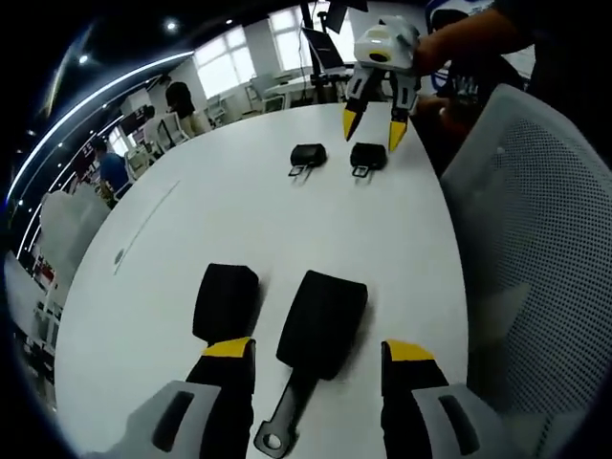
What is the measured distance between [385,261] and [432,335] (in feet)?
0.266

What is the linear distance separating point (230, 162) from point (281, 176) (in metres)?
0.176

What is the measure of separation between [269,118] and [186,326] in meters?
0.661

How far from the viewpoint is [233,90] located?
300.9cm

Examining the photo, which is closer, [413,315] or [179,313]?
[413,315]

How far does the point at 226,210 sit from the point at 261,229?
0.085 meters

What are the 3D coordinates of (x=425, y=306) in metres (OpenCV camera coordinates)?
(0.093, 0.054, 0.147)

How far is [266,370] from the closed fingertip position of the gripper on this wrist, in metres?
0.068

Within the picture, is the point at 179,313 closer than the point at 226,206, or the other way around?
the point at 179,313

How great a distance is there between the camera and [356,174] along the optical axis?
271mm

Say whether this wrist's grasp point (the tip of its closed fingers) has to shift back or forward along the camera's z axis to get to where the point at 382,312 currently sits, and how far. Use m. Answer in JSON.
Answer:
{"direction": "forward", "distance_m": 0.037}

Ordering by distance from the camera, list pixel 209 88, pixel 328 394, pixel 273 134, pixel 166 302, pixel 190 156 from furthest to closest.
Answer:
pixel 209 88
pixel 190 156
pixel 273 134
pixel 166 302
pixel 328 394

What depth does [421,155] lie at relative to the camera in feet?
0.924

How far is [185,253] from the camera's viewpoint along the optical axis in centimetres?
24.2

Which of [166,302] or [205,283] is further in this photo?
[166,302]

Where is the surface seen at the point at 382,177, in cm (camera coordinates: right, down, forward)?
(9.2, -9.1, 25.9)

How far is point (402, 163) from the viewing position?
0.273m

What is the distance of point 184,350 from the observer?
0.512 feet

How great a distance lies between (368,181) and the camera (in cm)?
25.8

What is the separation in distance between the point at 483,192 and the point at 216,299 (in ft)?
1.001

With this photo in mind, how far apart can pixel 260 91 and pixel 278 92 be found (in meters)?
0.396

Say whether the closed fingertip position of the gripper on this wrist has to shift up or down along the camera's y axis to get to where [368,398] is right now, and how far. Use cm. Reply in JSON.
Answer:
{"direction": "down", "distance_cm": 5.6}

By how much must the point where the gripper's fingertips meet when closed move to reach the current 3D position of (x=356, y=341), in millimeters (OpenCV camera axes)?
(29, 19, 27)

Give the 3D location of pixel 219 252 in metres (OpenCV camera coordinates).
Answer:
(-0.118, 0.012, 0.229)

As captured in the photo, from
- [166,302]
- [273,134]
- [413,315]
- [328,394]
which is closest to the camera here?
[328,394]

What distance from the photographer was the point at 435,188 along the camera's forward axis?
0.228 meters

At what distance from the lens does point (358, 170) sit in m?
0.275
